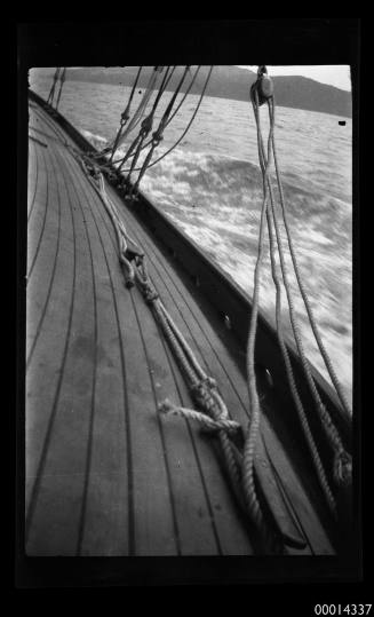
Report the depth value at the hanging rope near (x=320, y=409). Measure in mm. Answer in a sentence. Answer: The camera is separated from the hanging rope near (x=320, y=409) by 1882mm.
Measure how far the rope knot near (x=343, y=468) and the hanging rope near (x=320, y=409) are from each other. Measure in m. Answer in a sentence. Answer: In the real scene, the rope knot near (x=343, y=468) and the hanging rope near (x=320, y=409) are separated by 0.223m, point to point.
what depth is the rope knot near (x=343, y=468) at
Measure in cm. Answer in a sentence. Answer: Looking through the camera, the rope knot near (x=343, y=468) is about 174.8cm away.
